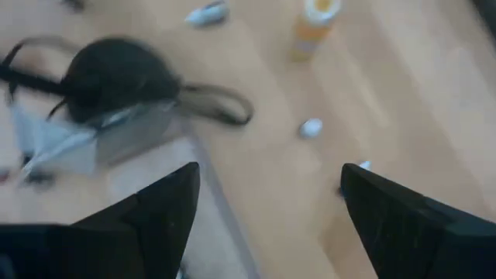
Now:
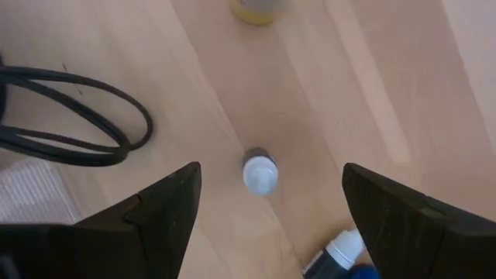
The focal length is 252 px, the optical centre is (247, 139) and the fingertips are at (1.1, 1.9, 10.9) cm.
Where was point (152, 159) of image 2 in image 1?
[249, 131]
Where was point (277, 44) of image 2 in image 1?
[311, 71]
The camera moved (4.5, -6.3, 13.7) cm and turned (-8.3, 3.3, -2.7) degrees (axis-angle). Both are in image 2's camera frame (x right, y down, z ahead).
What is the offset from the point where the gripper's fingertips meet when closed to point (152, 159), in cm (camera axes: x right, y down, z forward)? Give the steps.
Match in image 1: (249, 131)
Lens distortion: small
With the camera's turn undone = (249, 131) rotated by (8.3, -3.3, 2.7) degrees = (236, 94)
Disparity in x = 236 − 152 = 84 px
Pixels from centre = 236 − 247 = -11 px
Depth = (focal length × move right − pixels from centre × move ahead) ÷ disparity = (252 × 4.5 − (-11) × 13.7) ÷ 84 = (1134 − (-150.7)) ÷ 84 = 1284.7 ÷ 84 = 15.3 cm
Right of the camera = (x − centre x) × depth ÷ focal length = (152 − 247) × 15.3 ÷ 252 = -5.8 cm
Down from the camera = (y − centre y) × depth ÷ focal length = (159 − 139) × 15.3 ÷ 252 = 1.2 cm
From the fingertips = (right, down, depth) − fingertips = (-5.8, 1.2, 15.3) − (1.1, 1.9, 10.9) = (-6.9, -0.7, 4.4) cm
If I closed now, would that point be between the fingertips? no
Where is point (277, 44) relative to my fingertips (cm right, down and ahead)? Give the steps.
Match in image 1: (311, 71)
Lens distortion: small
With the camera's turn undone = (311, 71) rotated by (8.3, -3.3, 2.7) degrees = (303, 34)
Disparity in x = 303 − 277 = 26 px
Pixels from centre = 303 − 247 = 56 px
Depth = (focal length × move right − pixels from centre × move ahead) ÷ disparity = (252 × 4.5 − 56 × 13.7) ÷ 26 = (1134 − 767.2) ÷ 26 = 366.8 ÷ 26 = 14.1 cm
Right of the camera = (x − centre x) × depth ÷ focal length = (277 − 247) × 14.1 ÷ 252 = 1.7 cm
Down from the camera = (y − centre y) × depth ÷ focal length = (44 − 139) × 14.1 ÷ 252 = -5.3 cm
From the fingertips = (right, down, depth) − fingertips = (1.7, -5.3, 14.1) − (1.1, 1.9, 10.9) = (0.6, -7.2, 3.2) cm
If I closed now, would that point be between the fingertips? no
